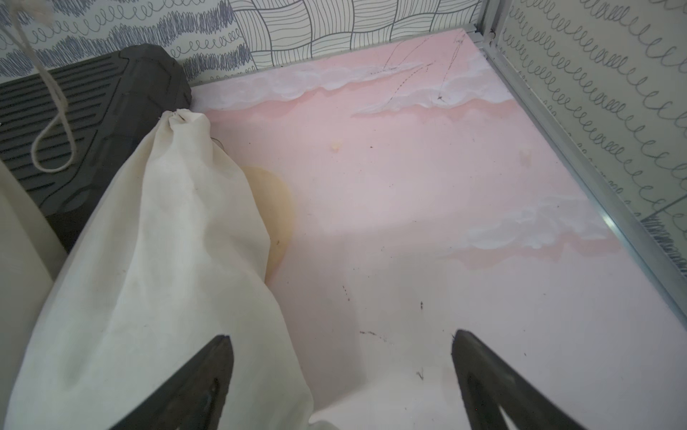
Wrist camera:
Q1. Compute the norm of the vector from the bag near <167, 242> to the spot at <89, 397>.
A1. 0.068 meters

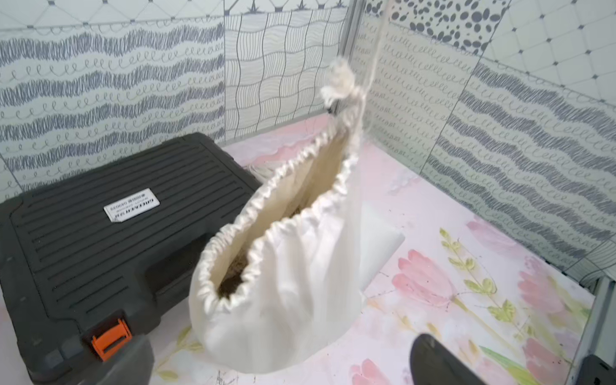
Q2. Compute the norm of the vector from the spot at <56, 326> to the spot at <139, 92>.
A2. 0.388 meters

